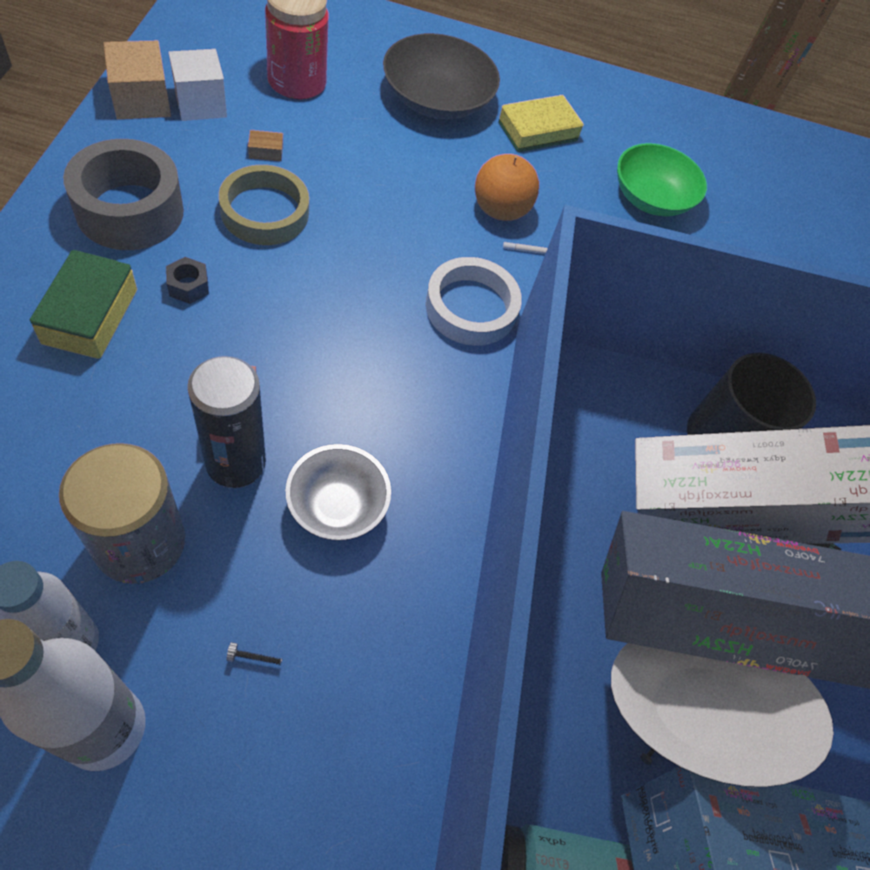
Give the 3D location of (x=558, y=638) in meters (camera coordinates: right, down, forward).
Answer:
(0.105, 0.173, 0.667)

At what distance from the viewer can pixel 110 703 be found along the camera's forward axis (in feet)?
1.594

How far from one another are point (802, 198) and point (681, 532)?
0.637 meters

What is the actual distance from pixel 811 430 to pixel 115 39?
2.196 m

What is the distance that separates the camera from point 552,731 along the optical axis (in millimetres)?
629

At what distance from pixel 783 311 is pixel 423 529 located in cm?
39.4

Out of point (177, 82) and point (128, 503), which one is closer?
point (128, 503)

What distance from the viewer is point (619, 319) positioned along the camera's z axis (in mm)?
785

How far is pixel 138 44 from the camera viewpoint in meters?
0.885

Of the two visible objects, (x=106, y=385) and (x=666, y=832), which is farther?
(x=106, y=385)

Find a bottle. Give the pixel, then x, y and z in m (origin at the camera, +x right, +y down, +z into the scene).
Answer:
[66,699], at (-0.206, 0.148, 0.440)

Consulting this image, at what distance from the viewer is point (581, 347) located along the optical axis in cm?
82.6

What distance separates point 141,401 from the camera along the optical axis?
0.722 meters

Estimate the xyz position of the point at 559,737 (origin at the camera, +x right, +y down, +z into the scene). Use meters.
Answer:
(0.100, 0.242, 0.627)

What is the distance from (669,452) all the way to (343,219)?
444mm

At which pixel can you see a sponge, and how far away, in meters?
(540, 123), 0.957 meters

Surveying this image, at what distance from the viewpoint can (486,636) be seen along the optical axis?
577 millimetres

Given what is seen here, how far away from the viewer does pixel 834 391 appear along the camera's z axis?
0.822 metres
